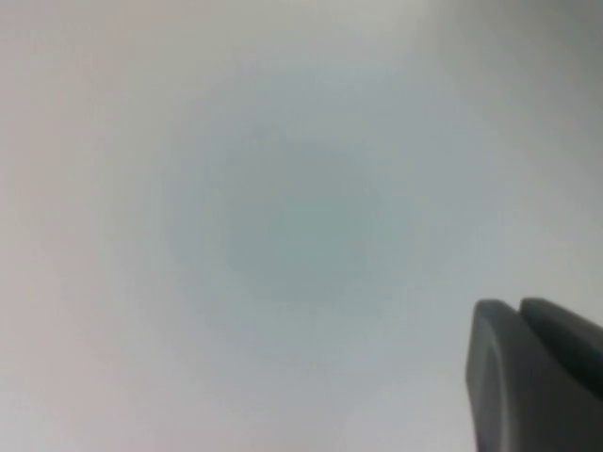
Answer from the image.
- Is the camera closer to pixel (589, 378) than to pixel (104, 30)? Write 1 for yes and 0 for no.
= 1
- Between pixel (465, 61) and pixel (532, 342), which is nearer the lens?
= pixel (532, 342)
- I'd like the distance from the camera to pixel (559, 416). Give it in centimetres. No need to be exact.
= 8
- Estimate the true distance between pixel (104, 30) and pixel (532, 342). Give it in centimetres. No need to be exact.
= 29
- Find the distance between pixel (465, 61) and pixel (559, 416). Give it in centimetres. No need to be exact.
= 26
